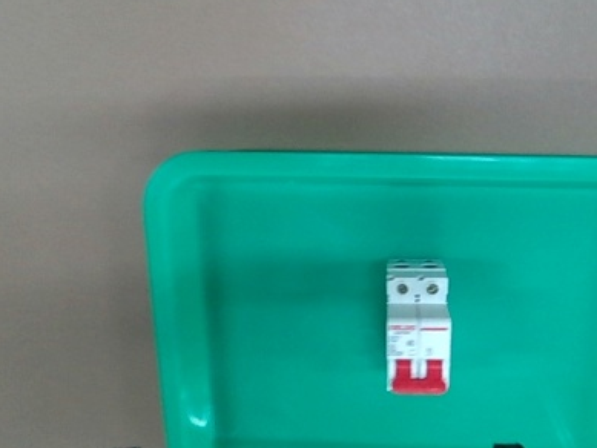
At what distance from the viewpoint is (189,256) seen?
1.289ft

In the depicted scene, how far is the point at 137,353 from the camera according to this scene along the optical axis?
1.412 feet

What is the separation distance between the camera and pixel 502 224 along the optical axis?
0.367m

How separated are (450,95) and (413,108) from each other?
0.023 meters

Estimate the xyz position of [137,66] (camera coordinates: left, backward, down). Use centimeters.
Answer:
(9.7, -37.6, -9.6)

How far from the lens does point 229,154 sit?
0.357 metres

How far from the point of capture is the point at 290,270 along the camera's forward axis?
0.396m

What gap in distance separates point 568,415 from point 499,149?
196 millimetres

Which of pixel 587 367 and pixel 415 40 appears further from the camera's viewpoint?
pixel 587 367

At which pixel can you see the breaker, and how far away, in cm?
(418,326), 32.5 cm

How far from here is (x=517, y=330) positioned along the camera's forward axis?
384 millimetres

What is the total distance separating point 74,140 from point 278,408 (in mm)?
228

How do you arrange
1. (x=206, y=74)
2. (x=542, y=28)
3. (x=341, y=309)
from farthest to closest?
(x=341, y=309) > (x=206, y=74) > (x=542, y=28)

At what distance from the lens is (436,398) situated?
40.6cm

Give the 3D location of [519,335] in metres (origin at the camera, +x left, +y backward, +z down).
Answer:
(-0.149, -0.385, 0.075)

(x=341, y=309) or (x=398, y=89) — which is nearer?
(x=398, y=89)

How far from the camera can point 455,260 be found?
0.378 metres

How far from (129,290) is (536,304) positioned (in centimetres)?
27.5
